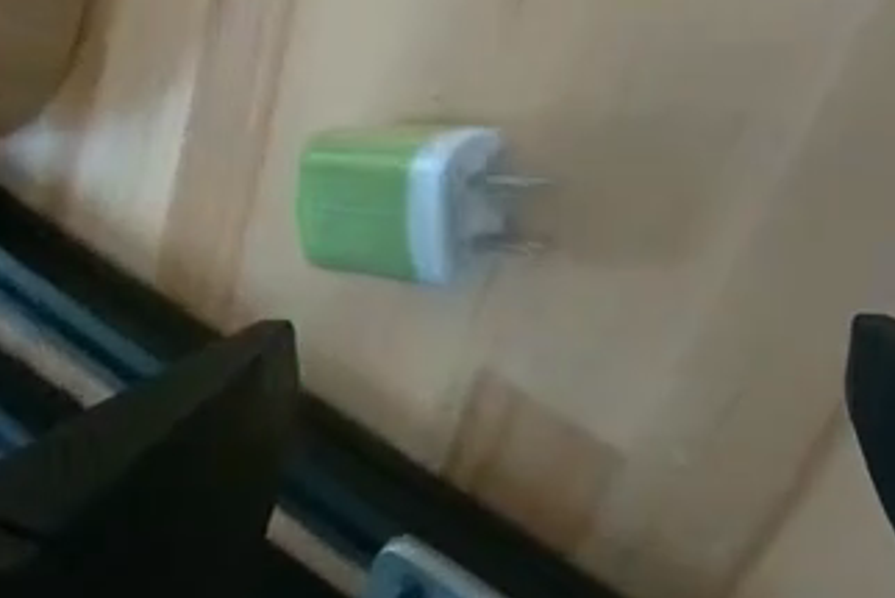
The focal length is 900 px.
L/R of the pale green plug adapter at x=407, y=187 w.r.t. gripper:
left
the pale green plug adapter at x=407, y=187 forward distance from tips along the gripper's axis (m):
0.060
